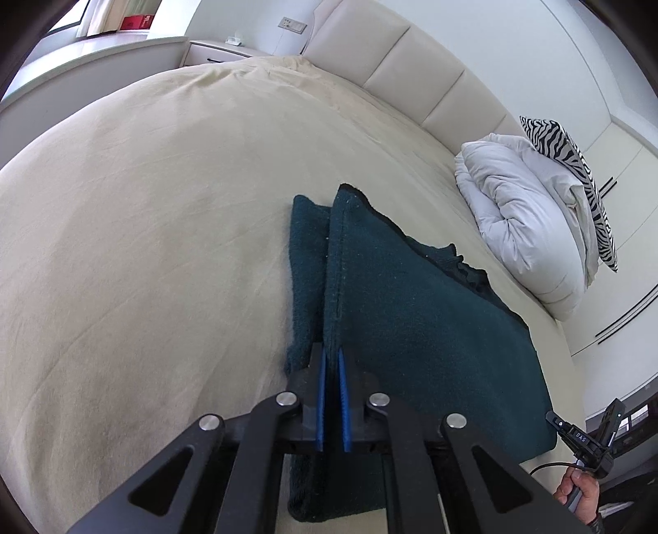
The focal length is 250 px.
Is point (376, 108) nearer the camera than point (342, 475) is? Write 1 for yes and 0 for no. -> 0
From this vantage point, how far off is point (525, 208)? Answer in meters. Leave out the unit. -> 0.46
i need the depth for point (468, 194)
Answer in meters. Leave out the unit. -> 0.72
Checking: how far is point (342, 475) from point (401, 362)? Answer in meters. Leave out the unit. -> 0.08
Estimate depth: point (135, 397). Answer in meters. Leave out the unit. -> 0.08
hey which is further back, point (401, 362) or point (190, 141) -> point (190, 141)
